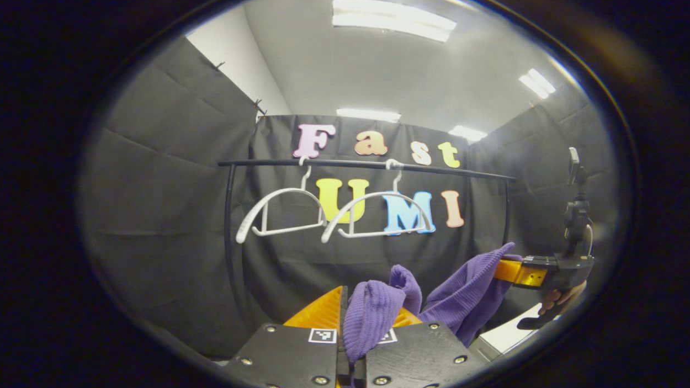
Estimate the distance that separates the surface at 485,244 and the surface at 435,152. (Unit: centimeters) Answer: 90.5 cm
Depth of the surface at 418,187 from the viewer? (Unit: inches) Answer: 44.8 in
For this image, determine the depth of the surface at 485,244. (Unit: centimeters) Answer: 82.4 cm
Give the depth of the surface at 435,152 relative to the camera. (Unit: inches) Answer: 51.0 in
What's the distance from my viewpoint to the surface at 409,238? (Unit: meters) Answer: 0.977 m
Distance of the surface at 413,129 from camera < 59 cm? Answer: no
